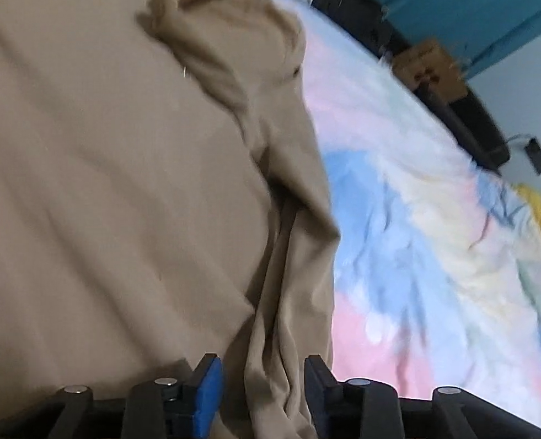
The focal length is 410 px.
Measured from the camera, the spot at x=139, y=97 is two hundred fifty millimetres away.
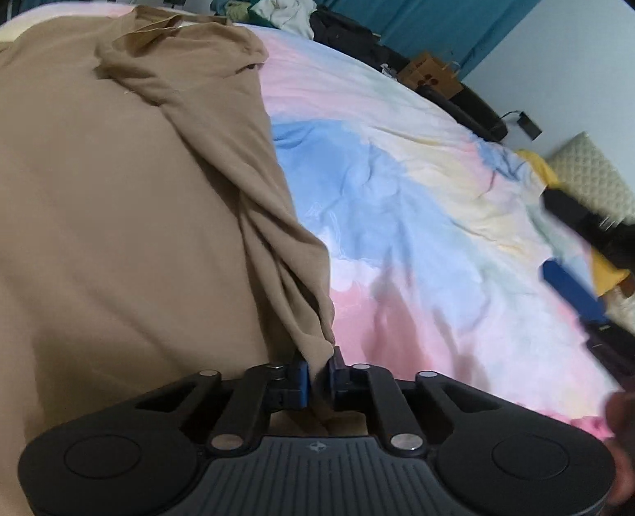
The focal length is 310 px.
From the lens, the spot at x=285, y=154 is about three hundred eight millimetres away.
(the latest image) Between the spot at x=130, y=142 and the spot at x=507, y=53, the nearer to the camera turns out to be the spot at x=130, y=142.
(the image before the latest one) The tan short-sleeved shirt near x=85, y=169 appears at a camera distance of one hundred ninety-three millimetres.
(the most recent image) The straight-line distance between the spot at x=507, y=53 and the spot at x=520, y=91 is three hundred fifty-five millimetres.
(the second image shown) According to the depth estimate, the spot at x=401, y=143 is four hundred ninety-seven millimetres from the camera.
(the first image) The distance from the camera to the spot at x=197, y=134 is two hundred seventy-six millimetres.
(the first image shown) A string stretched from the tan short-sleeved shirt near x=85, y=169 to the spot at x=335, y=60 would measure five hundred forty-eight millimetres.
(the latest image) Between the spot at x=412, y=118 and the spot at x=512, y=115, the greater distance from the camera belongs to the spot at x=512, y=115.
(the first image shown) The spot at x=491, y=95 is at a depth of two thousand forty millimetres.
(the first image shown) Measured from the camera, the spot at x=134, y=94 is two hundred forty-nine millimetres away.
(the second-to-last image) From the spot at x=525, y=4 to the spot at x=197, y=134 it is two thousand three hundred fifty-three millimetres.
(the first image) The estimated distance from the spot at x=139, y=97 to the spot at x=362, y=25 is one thousand three hundred sixty-six millimetres.
